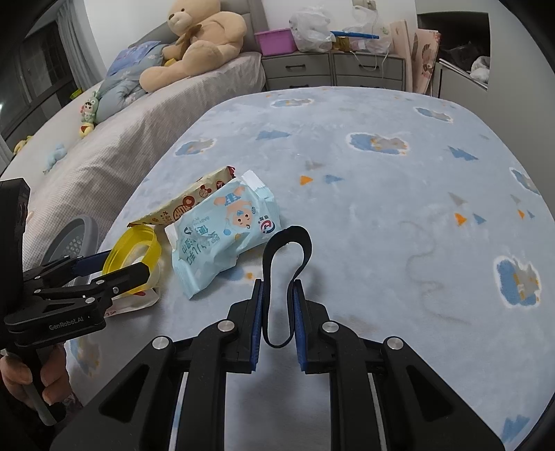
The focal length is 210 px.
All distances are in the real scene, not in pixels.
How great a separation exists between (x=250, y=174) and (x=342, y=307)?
136 millimetres

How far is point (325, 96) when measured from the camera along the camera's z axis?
376 millimetres

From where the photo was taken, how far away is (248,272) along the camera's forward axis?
0.17 m

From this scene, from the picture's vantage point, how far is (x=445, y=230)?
15.0 centimetres

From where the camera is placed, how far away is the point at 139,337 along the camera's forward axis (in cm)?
14.4

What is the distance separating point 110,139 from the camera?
1.399ft

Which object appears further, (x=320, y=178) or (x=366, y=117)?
(x=366, y=117)

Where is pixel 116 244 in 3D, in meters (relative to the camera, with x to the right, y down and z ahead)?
(-0.173, 0.013, 0.180)

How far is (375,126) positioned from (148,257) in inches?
13.34

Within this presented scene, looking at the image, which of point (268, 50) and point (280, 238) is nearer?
point (280, 238)

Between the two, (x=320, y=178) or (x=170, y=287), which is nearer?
(x=170, y=287)

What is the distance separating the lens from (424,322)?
0.370ft

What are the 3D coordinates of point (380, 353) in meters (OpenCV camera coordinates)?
(0.039, 0.045, 0.064)

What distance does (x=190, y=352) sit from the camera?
0.07 m

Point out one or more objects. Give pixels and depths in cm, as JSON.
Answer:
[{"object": "blue wipes packet", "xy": [222, 228], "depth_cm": 16.2}]

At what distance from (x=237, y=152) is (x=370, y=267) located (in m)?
0.23

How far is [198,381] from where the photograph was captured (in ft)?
0.15

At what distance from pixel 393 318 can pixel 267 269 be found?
0.09 metres
